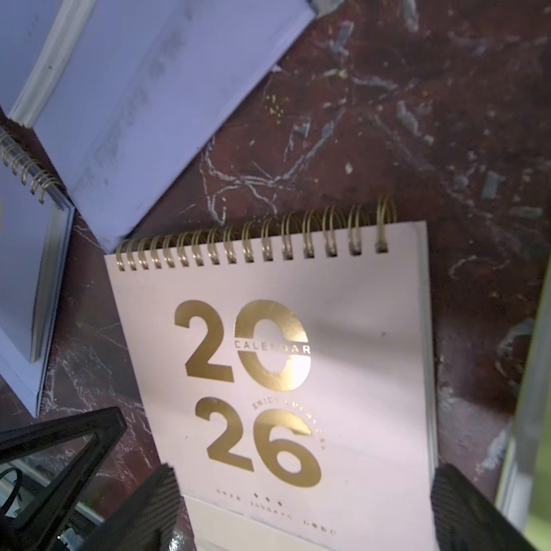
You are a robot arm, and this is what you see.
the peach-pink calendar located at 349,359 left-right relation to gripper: Right
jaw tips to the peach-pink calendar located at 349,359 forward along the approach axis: 34 millimetres
